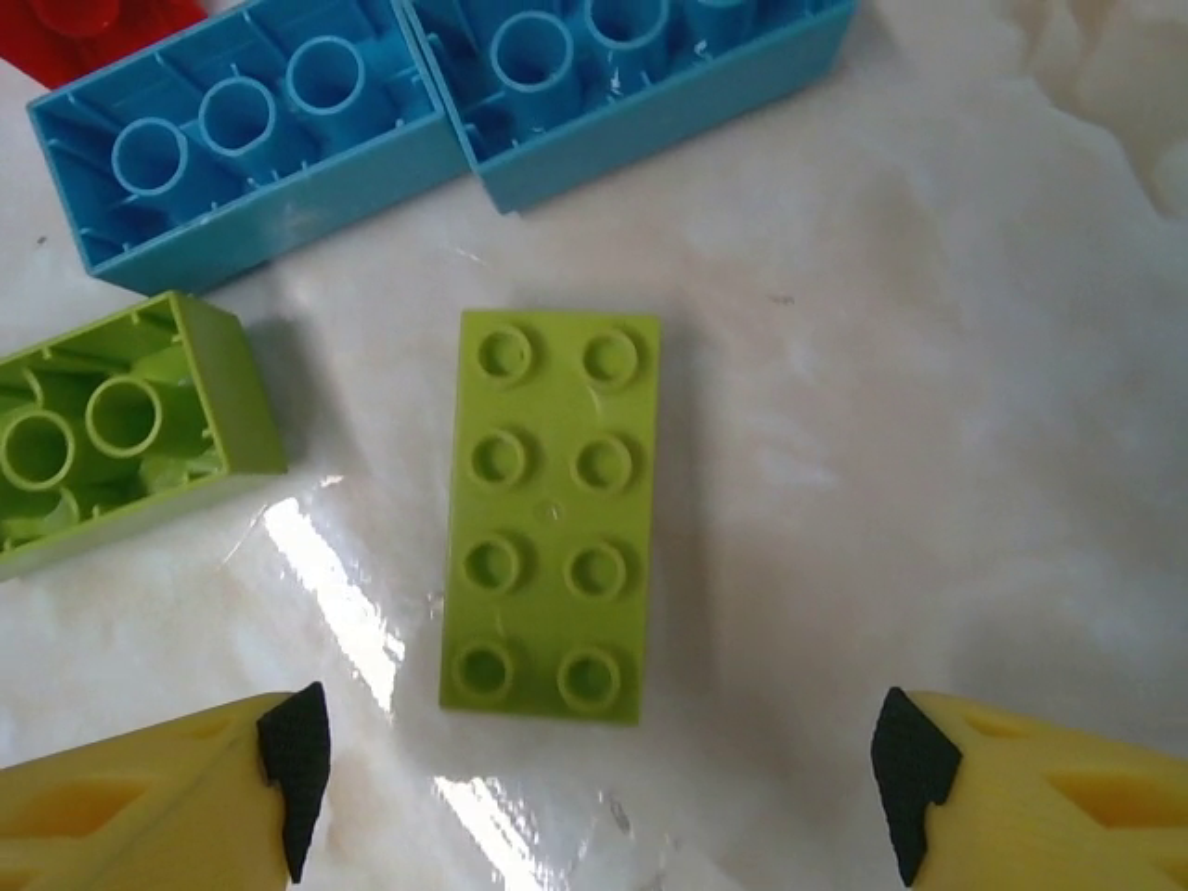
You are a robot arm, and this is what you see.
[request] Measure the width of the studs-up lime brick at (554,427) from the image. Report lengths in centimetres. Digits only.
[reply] 3.1
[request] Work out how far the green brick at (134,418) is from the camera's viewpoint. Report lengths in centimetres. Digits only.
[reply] 12.3
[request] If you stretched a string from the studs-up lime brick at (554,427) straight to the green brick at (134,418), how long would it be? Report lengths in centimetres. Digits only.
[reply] 7.2
